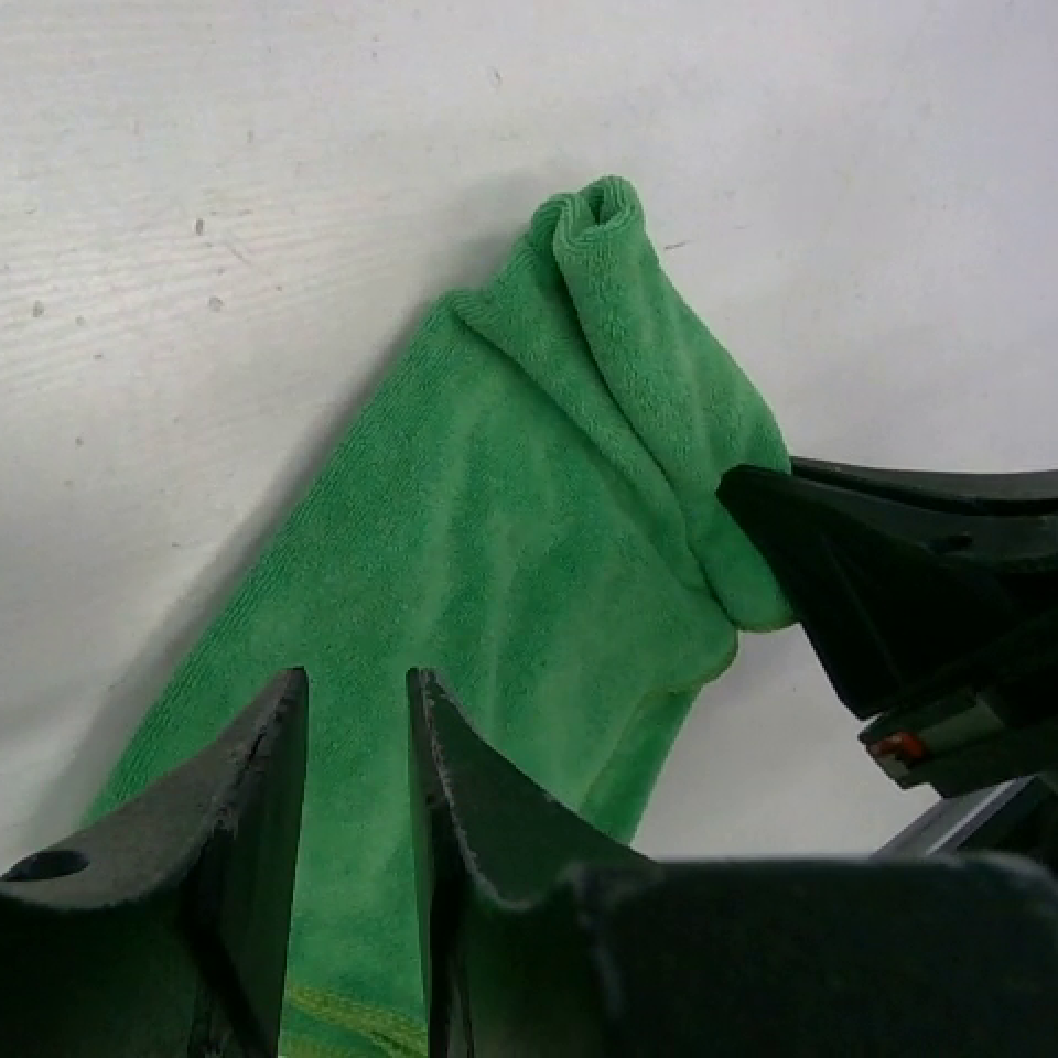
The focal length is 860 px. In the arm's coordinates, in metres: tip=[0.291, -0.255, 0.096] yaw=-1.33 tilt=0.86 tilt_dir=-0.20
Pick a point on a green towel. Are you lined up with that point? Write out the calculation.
Green towel: pixel (512, 527)
Where the gripper would land, going straight down: (229, 606)
Offset right in the picture ≈ 0.085 m
Offset up in the picture ≈ 0.018 m
Picture right, in the arm's axes = (cos(yaw), sin(yaw)) = (cos(-1.33), sin(-1.33)) = (0.238, -0.971)
Picture up, in the arm's axes = (-sin(yaw), cos(yaw)) = (0.971, 0.238)
Move = offset right × picture right + offset up × picture up = 0.085 × (0.238, -0.971) + 0.018 × (0.971, 0.238) = (0.038, -0.078) m
Target = tip + move = (0.291, -0.255) + (0.038, -0.078) = (0.329, -0.333) m
Length of the move = √(0.038² + (-0.078)²) = 0.087 m
Lined up (within 0.02 m)? 0.087 ≥ 0.02, so no
